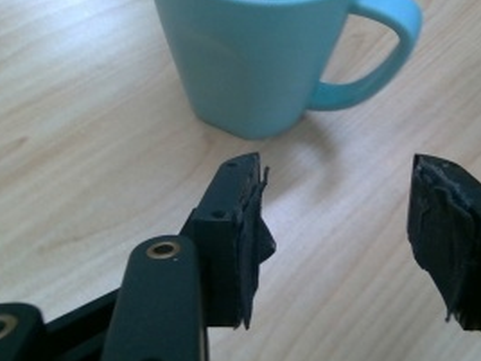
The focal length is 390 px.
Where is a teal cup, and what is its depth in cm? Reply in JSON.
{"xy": [252, 45], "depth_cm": 14.8}
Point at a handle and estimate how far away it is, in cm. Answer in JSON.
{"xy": [383, 4], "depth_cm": 14.9}
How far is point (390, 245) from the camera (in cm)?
20.3
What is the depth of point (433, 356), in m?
0.183
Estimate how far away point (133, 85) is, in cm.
22.3
